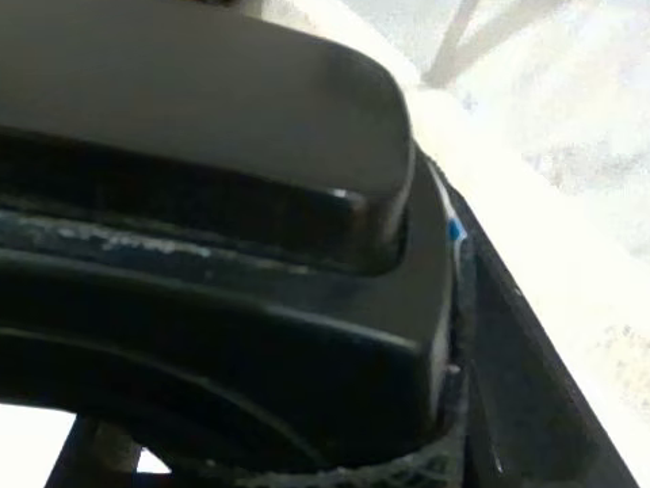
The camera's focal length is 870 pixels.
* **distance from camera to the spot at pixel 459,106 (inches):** 17.3
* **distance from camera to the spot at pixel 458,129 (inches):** 17.2
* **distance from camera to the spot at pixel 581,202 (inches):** 15.7
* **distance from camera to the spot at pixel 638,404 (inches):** 15.0
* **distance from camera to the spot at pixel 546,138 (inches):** 15.9
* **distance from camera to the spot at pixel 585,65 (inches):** 15.0
